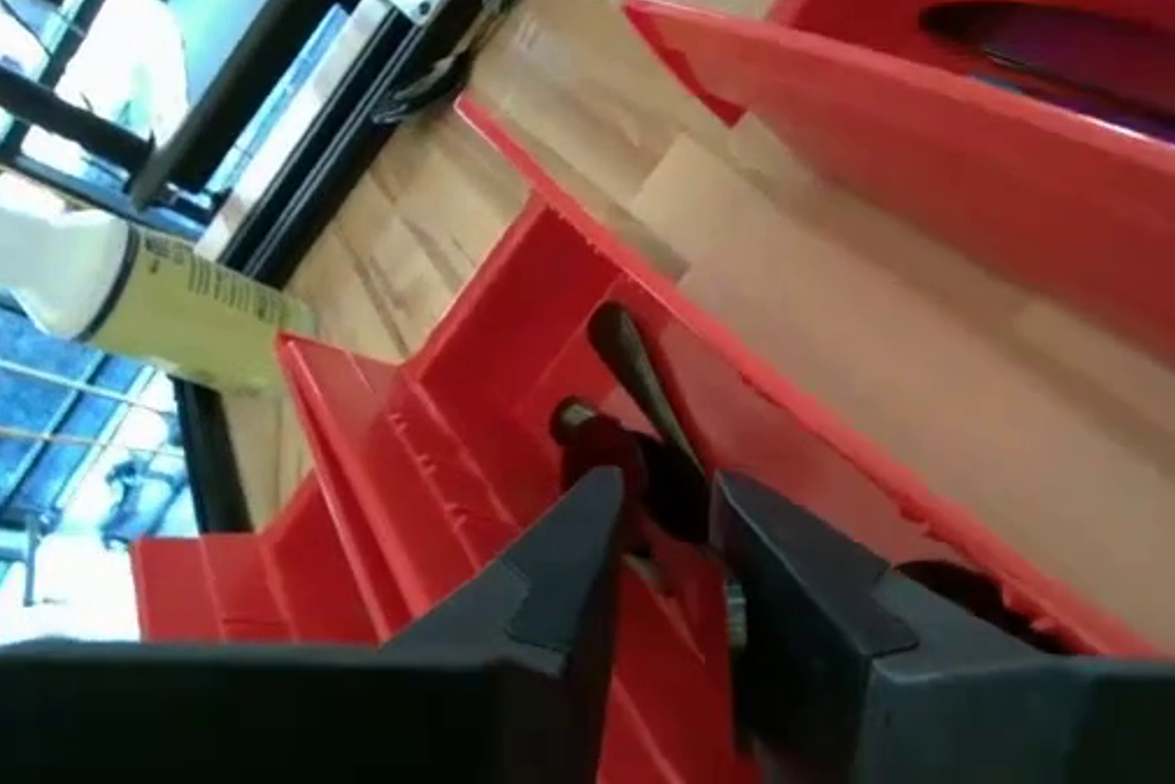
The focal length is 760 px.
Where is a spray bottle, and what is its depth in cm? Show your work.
Location: (110, 282)
Edges: (53, 334), (93, 213)
Apparent size = √((93 - 53)² + (334 - 213)²) = 127 px
Actual size ≈ 6.5 cm
Depth = focal length × actual size / apparent size = 760 × 6.5 / 127 = 38.9 cm
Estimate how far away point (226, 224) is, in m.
0.623
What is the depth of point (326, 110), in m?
0.521
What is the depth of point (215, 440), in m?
0.481
